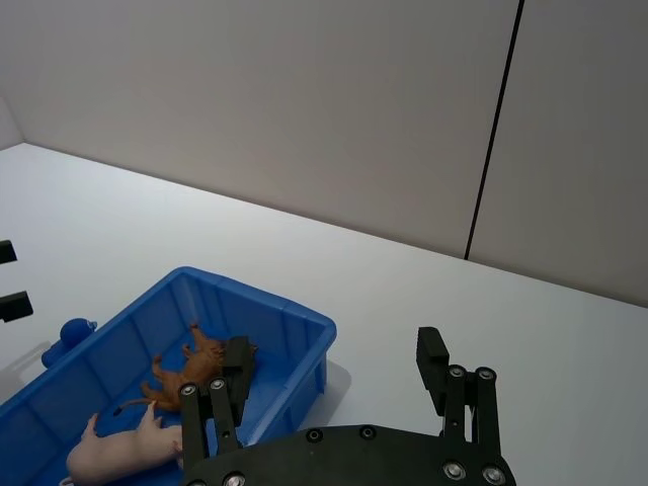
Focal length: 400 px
1. Give the depth of the surface at (105, 188) relative to the camera.
[A] 1.45 m
[B] 3.10 m
[C] 0.68 m
[D] 6.62 m
C
2. Let me know the depth of the surface at (32, 281).
[A] 0.24 m
[B] 0.50 m
[C] 1.01 m
B
3. Which lies at the greater depth: the surface at (43, 163) or the surface at (153, 215)?
[A] the surface at (43, 163)
[B] the surface at (153, 215)
A
4. Does the surface at (311, 118) appear deeper in the image than the surface at (200, 117)?
[A] Yes
[B] No
B
5. I want to know how far the surface at (379, 74) is from the camera.
[A] 1.87 m
[B] 0.43 m
[C] 0.71 m
[D] 1.15 m
B
